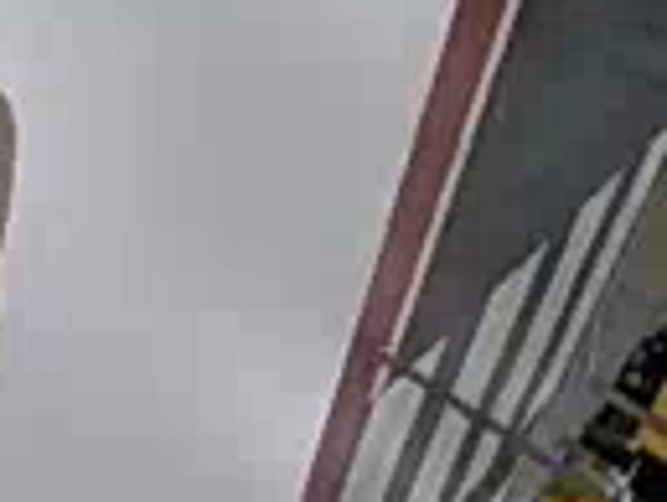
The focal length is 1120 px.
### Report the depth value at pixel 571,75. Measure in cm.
It's 401.7 cm away.

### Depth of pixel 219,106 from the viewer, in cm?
About 44.2 cm.

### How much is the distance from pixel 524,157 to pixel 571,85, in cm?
31.1 cm

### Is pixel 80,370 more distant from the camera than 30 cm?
Yes

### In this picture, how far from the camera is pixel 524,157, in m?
4.060 m from the camera.

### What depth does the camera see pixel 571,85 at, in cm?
Roughly 409.0 cm from the viewpoint.

